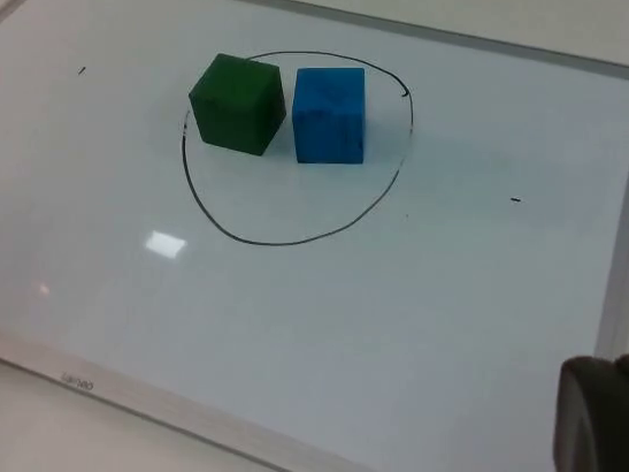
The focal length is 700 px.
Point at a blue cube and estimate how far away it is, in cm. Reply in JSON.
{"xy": [329, 94], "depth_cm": 49.3}
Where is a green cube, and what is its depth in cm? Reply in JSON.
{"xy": [237, 103], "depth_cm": 49.4}
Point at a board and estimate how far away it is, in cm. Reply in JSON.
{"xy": [378, 316], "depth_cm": 44.0}
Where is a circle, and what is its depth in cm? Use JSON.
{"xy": [270, 200], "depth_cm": 50.4}
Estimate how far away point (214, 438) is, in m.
0.395
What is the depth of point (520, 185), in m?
0.505
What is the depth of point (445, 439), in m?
0.389
